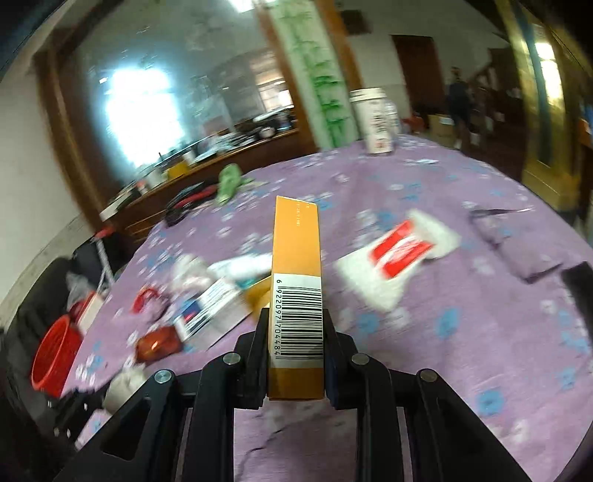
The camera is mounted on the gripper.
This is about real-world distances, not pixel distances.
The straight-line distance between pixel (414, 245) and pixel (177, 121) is 1177 mm.
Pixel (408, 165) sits 423 mm from the camera.
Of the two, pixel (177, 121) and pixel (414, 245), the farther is pixel (177, 121).
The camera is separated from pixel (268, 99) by 832 mm.
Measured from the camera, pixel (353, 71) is 631 mm away.
